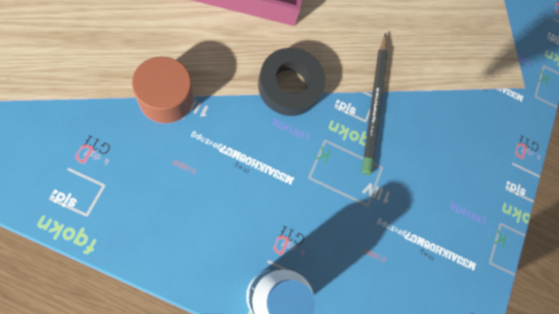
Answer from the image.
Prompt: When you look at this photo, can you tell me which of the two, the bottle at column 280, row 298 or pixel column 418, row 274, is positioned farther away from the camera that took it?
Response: pixel column 418, row 274

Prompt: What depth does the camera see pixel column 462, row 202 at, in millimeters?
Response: 408

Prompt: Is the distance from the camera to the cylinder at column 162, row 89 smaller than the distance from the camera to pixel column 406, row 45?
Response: Yes.

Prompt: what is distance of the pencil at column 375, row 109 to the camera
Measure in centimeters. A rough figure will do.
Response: 41

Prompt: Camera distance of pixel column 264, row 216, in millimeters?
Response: 376

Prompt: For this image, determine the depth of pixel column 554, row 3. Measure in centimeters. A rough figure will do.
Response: 49

